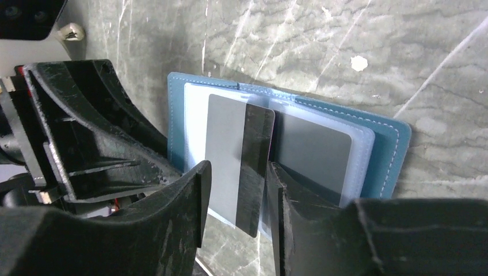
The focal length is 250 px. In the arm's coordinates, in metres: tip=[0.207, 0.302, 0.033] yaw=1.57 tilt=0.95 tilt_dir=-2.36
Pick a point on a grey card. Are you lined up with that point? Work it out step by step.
Grey card: at (239, 121)
Where the gripper would land if lowered straight down: (246, 165)
Offset right in the image ~ -0.004 m
Offset up in the image ~ 0.028 m
Image right, in the arm's axes = (cos(yaw), sin(yaw)) = (cos(1.57), sin(1.57)) = (0.001, 1.000)
Image up, in the arm's axes = (-sin(yaw), cos(yaw)) = (-1.000, 0.001)
Move = offset right * image right + offset up * image up = -0.004 * (0.001, 1.000) + 0.028 * (-1.000, 0.001) = (-0.028, -0.004) m
New position = tip + move = (0.207, 0.302) + (-0.028, -0.004) = (0.179, 0.298) m
Length of the move = sqrt((-0.028)**2 + (-0.004)**2) = 0.028 m
Lined up (within 0.02 m)? 0.028 >= 0.02, so no
